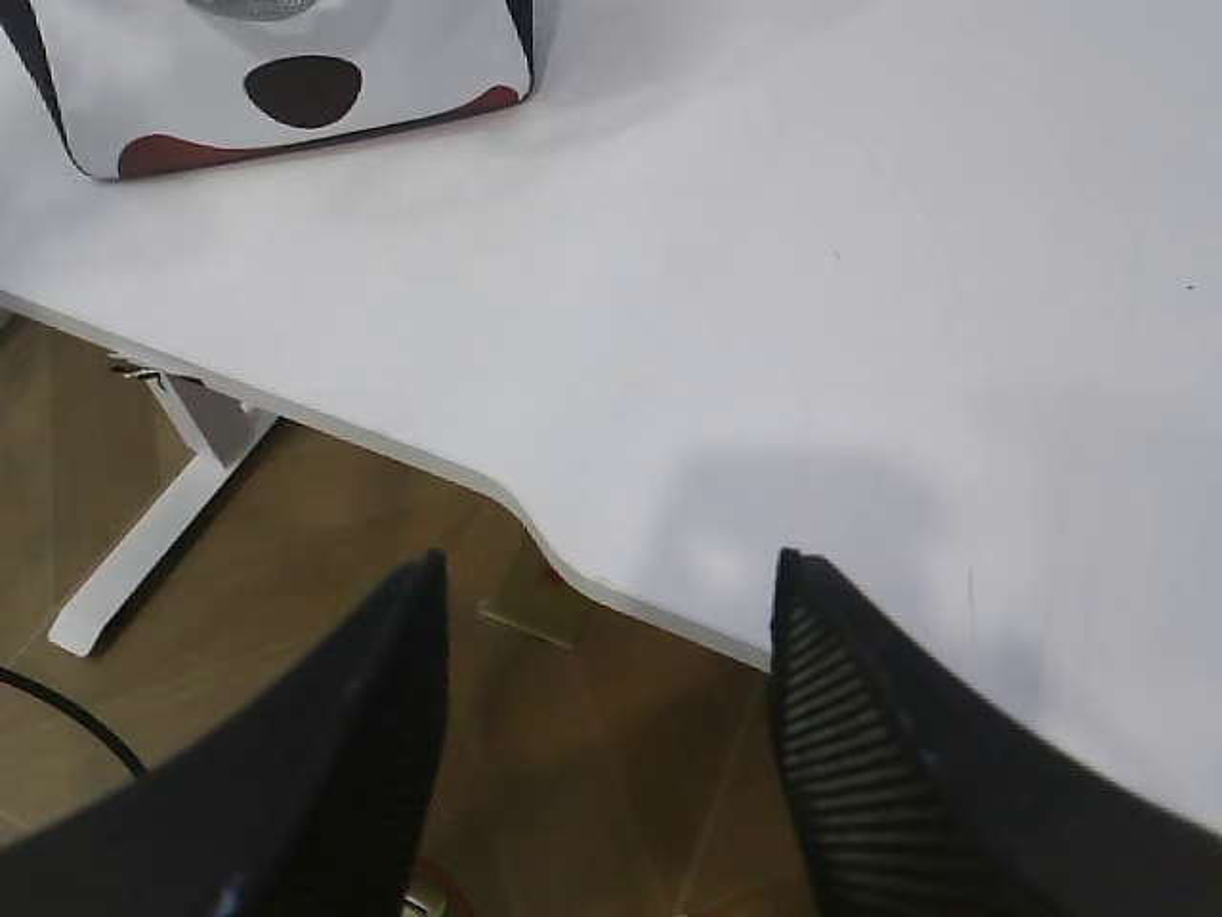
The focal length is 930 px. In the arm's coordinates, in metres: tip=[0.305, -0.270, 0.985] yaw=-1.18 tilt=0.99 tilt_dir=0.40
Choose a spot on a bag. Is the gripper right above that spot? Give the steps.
Bag: at (155, 86)
Spot straight below the gripper: (604, 855)
Error right in the picture ≈ -0.206 m
Error up in the picture ≈ 0.330 m
Picture right, in the arm's axes = (cos(yaw), sin(yaw)) = (cos(-1.18), sin(-1.18)) = (0.381, -0.925)
Picture up, in the arm's axes = (-sin(yaw), cos(yaw)) = (0.925, 0.381)
Move = error right * picture right + error up * picture up = -0.206 * (0.381, -0.925) + 0.330 * (0.925, 0.381) = (0.227, 0.316) m
Goal = tip + move = (0.305, -0.270) + (0.227, 0.316) = (0.532, 0.046) m
Length of the move = sqrt(0.227^2 + 0.316^2) = 0.389 m
Lined up (within 0.02 m)? 0.389 >= 0.02, so no
